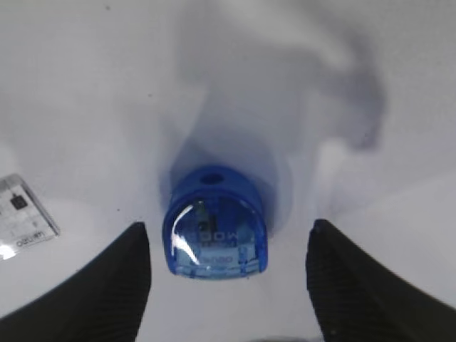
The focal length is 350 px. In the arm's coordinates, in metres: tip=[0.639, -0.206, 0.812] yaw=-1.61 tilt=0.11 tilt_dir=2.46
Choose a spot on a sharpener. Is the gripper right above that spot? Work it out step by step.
Sharpener: pixel (215, 232)
Going straight down, the gripper lands at: (225, 230)
Error right in the image ≈ -0.004 m
Error up in the image ≈ 0.002 m
Image right, in the arm's axes = (cos(yaw), sin(yaw)) = (cos(-1.61), sin(-1.61)) = (-0.039, -0.999)
Image up, in the arm's axes = (-sin(yaw), cos(yaw)) = (0.999, -0.039)
Move = error right × image right + error up × image up = -0.004 × (-0.039, -0.999) + 0.002 × (0.999, -0.039) = (0.002, 0.004) m
Target = tip + move = (0.639, -0.206) + (0.002, 0.004) = (0.641, -0.202) m
Distance to move = √(0.002² + 0.004²) = 0.004 m
Lined up (within 0.02 m)? 0.004 < 0.02, so yes
